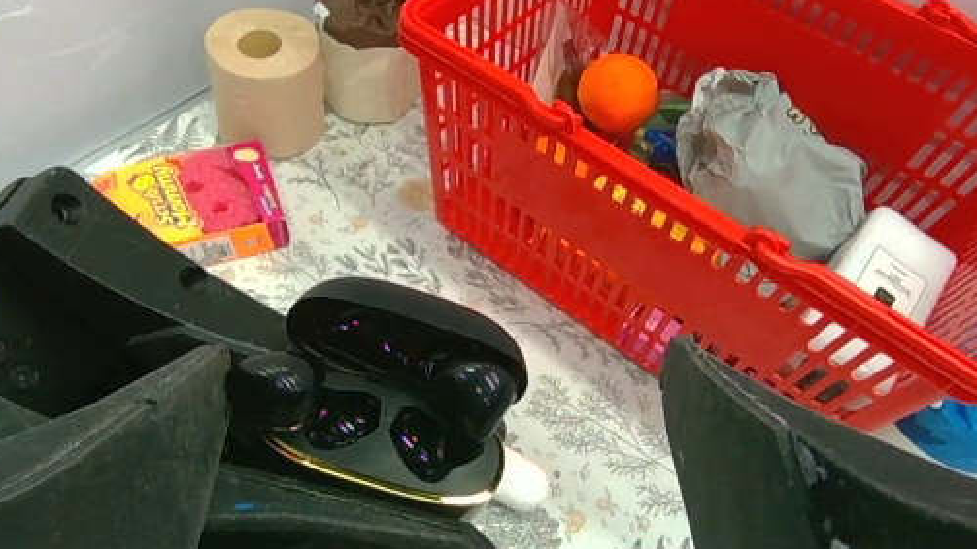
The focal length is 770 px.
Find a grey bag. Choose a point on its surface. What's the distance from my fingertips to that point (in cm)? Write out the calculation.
Where the fingertips would meet: at (446, 362), depth ≈ 14.9 cm
Grey bag: at (756, 160), depth ≈ 61.8 cm
Ahead = object depth − fingertip depth = 61.8 − 14.9 = 46.9 cm
Right of the fingertips ≈ 24.8 cm
Down from the fingertips ≈ -10.4 cm
Total distance = √(ahead² + right² + down²) = √(46.9² + 24.8² + (-10.4)²) = 54.1 cm
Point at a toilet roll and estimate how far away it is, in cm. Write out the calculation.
Position in the image: (265, 63)
Opposite edges: (257, 7), (278, 157)
Span in the image = √((278 − 257)² + (157 − 7)²) = 151 px
Physical span ≈ 14.3 cm
Distance from the camera = focal length × physical span ÷ span in the image = 770 × 14.3 ÷ 151 = 72.9 cm
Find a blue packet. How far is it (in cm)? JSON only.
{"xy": [972, 439], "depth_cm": 53.4}
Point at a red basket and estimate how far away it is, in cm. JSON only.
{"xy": [954, 115], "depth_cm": 62.2}
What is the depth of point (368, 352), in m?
0.17
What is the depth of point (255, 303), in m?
0.18
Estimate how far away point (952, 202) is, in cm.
66.2
